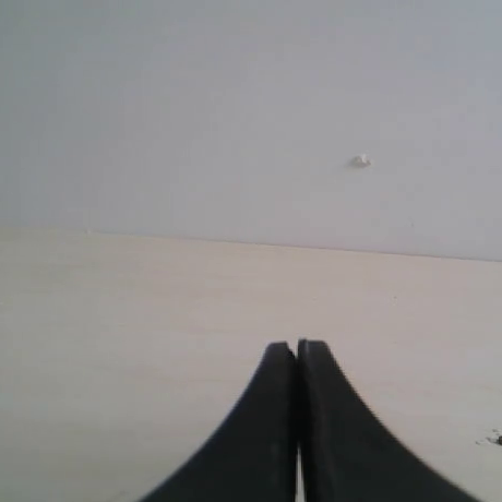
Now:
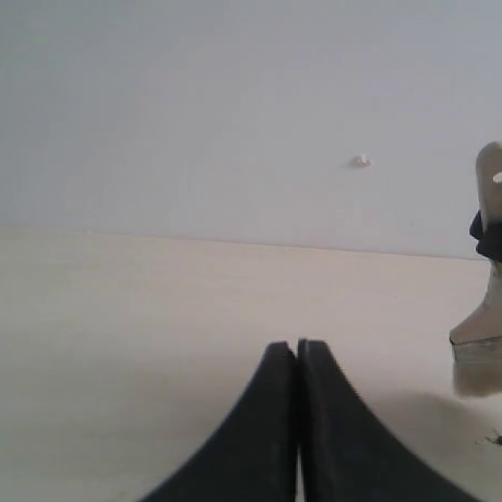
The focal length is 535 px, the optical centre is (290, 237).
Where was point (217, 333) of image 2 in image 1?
[217, 335]
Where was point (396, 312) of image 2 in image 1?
[396, 313]
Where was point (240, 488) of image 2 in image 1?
on the gripper
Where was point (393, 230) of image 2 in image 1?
[393, 231]
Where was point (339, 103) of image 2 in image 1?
[338, 104]
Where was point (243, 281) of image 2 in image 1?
[244, 283]
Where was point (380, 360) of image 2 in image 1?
[380, 361]
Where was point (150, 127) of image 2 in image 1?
[149, 130]
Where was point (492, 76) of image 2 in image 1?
[491, 76]
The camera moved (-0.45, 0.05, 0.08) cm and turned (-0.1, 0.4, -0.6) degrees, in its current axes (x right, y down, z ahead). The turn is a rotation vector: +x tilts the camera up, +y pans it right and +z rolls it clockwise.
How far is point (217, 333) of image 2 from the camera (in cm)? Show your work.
Match in image 1: (217, 335)
Lens distortion: small
Corrected for the turn = (217, 335) rotated by (0.1, -0.4, 0.6) degrees = (212, 333)
Parallax in x = 212 - 217 = -5 px, too small to triangulate
Depth ≈ 49.6 cm
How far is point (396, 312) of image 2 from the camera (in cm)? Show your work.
Match in image 1: (396, 313)
Lens distortion: small
Corrected for the turn = (396, 313) rotated by (0.1, -0.4, 0.6) degrees = (391, 313)
Parallax in x = 391 - 396 = -5 px, too small to triangulate
Depth ≈ 56.3 cm
